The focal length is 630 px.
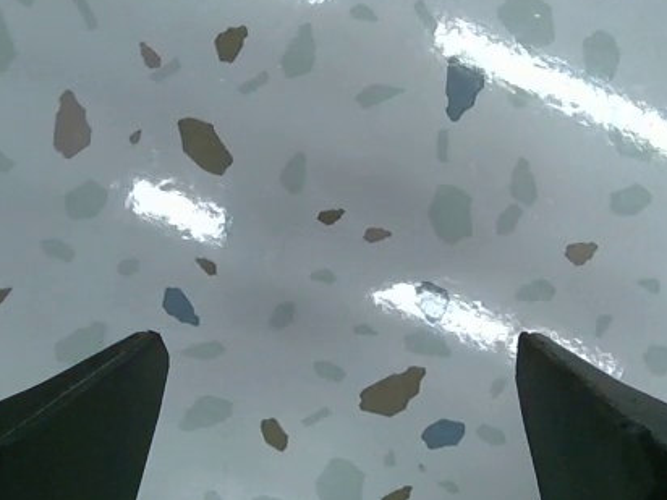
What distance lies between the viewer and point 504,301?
216 millimetres

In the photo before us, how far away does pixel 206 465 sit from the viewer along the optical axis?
0.24 metres

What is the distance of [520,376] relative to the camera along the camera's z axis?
0.469 feet

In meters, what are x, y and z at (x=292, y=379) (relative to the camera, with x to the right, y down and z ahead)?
(-0.014, 0.046, 0.226)

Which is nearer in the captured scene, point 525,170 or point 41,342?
point 525,170

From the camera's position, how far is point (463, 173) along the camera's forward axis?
0.673 ft

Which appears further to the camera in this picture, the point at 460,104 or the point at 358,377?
the point at 358,377

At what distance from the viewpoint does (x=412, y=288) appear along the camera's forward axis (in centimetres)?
21.6

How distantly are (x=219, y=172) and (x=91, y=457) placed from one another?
115mm

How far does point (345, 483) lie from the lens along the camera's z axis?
0.24m

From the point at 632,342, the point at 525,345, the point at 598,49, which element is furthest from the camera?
the point at 632,342

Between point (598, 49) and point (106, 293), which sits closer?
point (598, 49)

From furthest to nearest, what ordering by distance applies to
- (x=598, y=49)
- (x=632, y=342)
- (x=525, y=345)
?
1. (x=632, y=342)
2. (x=598, y=49)
3. (x=525, y=345)

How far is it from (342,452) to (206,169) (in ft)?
0.37

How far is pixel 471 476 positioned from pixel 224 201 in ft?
0.45

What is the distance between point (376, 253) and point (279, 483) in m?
0.10

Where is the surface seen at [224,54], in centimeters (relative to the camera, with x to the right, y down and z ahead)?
(-3.4, -6.1, 19.8)

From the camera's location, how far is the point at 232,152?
0.676 feet

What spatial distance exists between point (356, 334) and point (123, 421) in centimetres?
10.8

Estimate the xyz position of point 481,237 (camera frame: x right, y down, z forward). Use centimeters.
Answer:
(5.0, -0.4, 21.0)

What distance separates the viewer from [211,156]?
20.7cm

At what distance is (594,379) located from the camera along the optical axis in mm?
107

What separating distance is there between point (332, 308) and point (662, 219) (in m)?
0.12
